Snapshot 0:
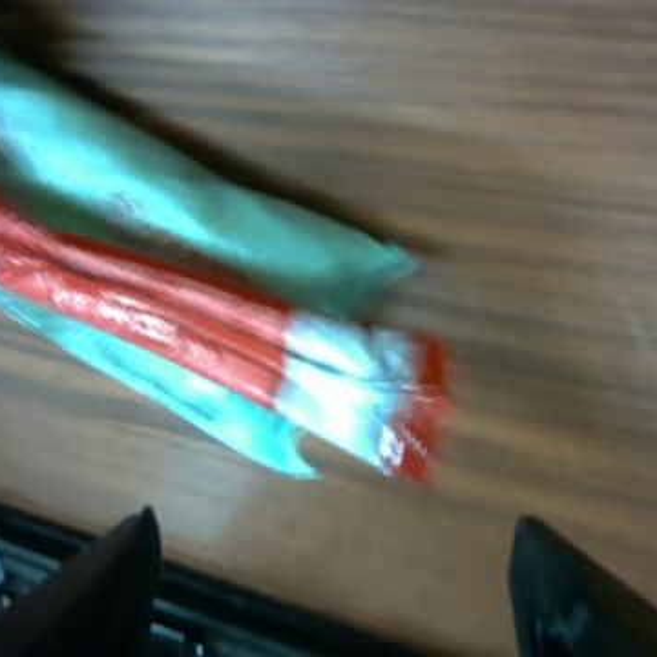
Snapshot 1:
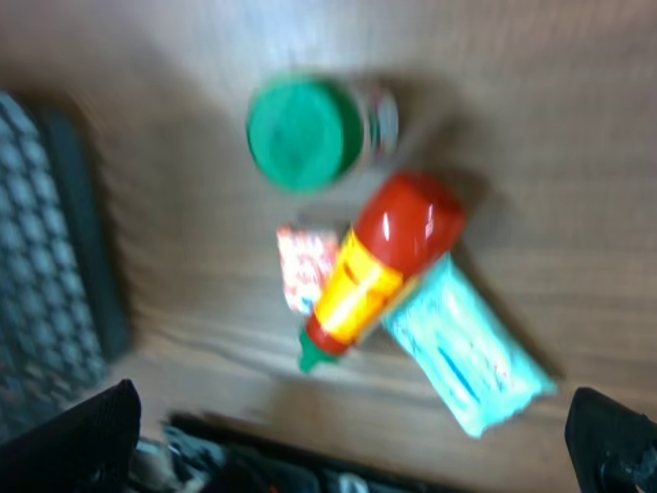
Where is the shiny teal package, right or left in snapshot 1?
right

